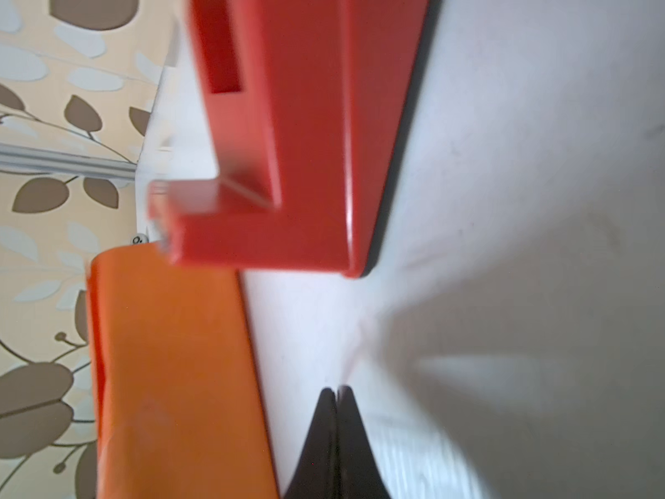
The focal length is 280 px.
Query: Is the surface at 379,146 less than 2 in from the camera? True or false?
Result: false
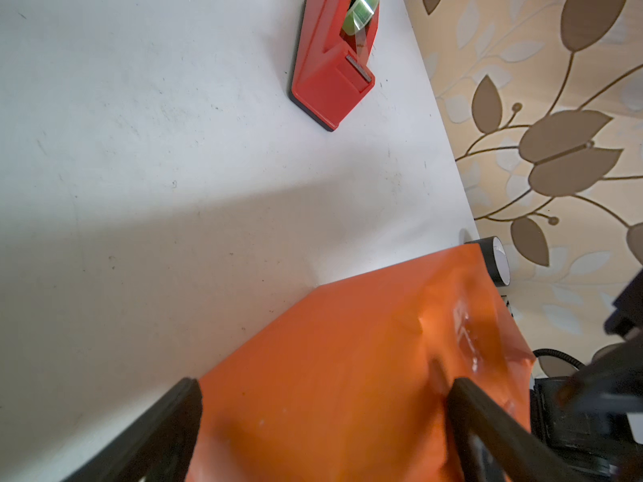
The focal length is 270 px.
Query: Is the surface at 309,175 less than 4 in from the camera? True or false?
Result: false
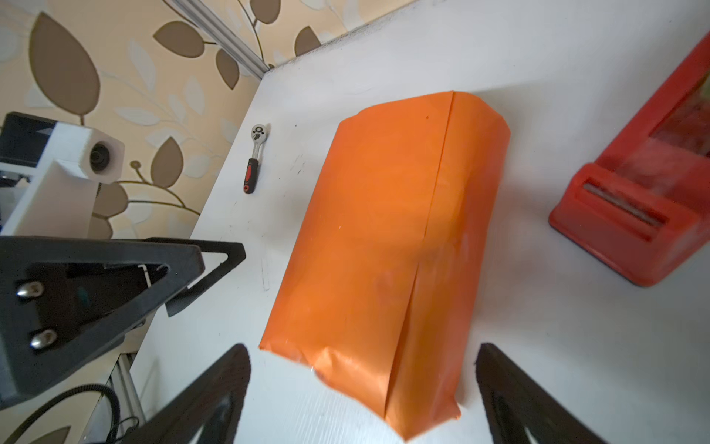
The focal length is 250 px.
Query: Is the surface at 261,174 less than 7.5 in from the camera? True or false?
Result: false
